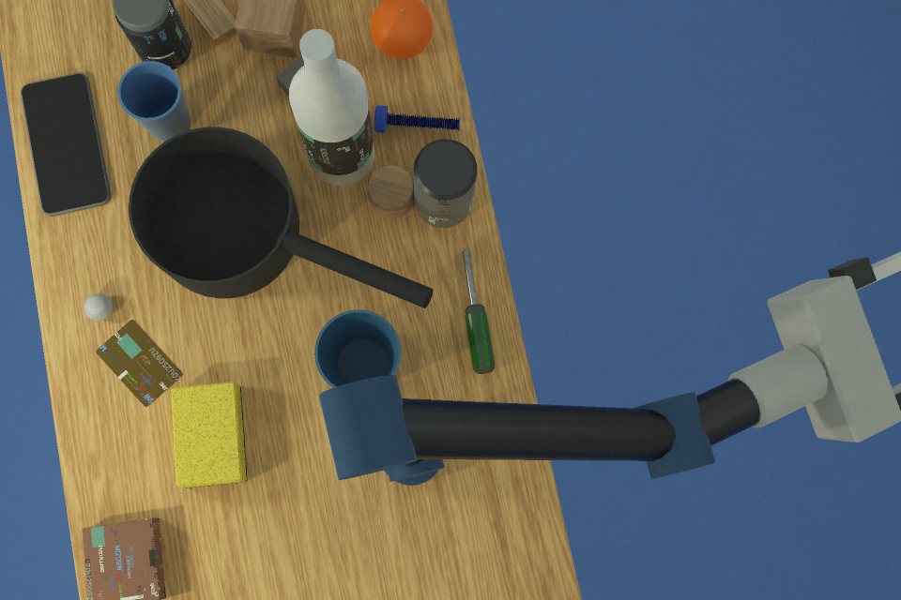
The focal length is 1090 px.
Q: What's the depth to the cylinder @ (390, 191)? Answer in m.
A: Looks like 1.20 meters.
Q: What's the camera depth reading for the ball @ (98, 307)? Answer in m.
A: The ball @ (98, 307) sits about 1.18 meters away.
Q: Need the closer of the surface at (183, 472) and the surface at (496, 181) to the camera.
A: The surface at (183, 472) sits closer.
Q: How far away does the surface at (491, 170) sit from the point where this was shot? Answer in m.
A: Roughly 2.19 meters.
